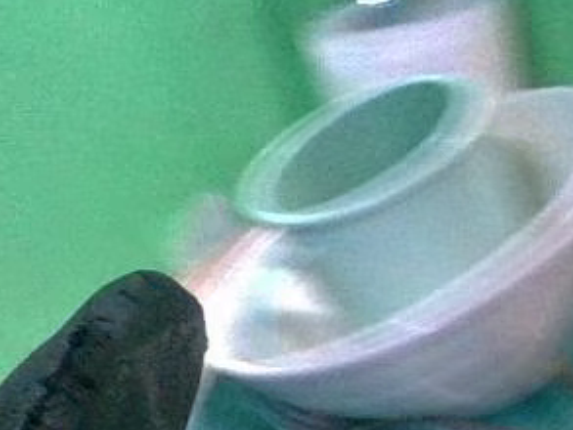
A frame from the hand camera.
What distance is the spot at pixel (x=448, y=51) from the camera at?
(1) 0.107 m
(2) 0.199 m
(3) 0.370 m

3

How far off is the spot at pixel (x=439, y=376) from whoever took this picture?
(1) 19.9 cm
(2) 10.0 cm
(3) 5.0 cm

1

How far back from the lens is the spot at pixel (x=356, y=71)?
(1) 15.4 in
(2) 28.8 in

1

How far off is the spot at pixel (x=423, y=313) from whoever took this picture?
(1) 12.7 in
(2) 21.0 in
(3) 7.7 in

3

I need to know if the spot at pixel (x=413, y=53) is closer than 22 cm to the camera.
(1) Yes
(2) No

2

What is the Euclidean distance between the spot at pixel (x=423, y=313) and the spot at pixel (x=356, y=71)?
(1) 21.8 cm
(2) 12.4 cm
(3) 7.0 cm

1

